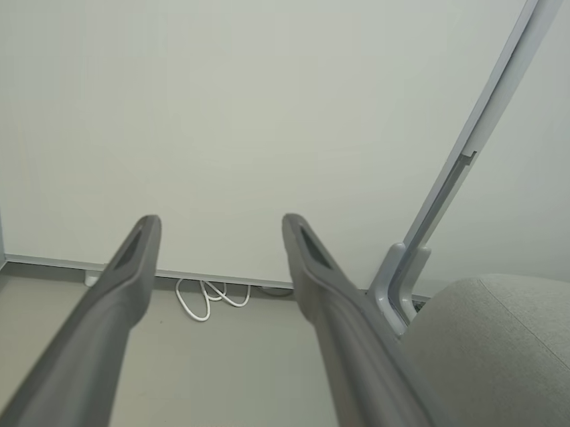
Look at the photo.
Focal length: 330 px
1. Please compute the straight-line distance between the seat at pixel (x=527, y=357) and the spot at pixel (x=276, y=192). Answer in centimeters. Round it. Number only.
49
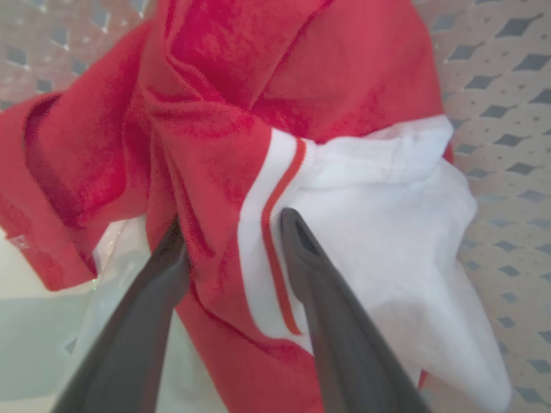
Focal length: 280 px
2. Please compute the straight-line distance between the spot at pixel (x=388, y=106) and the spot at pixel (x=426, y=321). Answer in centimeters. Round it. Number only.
8
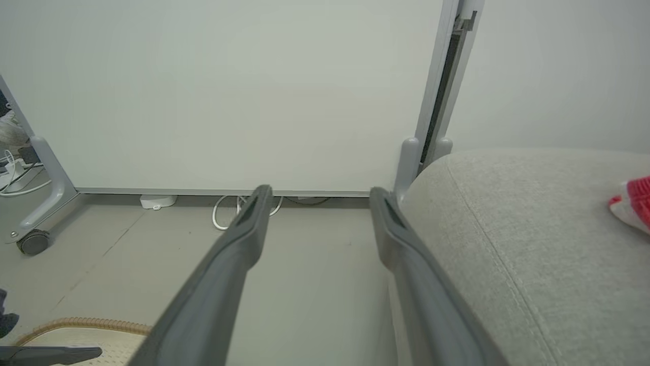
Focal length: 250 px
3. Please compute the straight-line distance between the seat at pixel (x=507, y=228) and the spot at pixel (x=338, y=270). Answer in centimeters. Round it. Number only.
42
